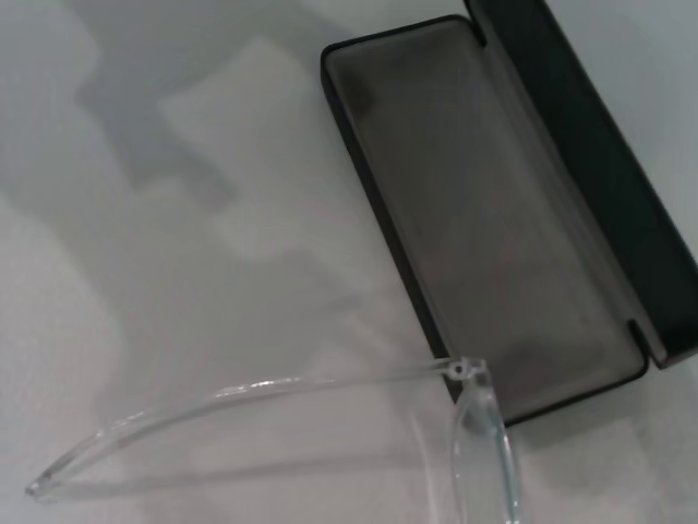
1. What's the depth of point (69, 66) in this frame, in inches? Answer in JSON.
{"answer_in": 11.1}
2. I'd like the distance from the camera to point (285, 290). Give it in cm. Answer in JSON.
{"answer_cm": 25.4}
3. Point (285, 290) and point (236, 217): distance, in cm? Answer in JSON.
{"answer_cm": 3.6}
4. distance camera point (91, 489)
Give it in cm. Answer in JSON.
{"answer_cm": 22.5}
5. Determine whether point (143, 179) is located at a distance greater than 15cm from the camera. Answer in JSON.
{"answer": true}
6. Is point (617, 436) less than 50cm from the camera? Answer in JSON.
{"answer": true}
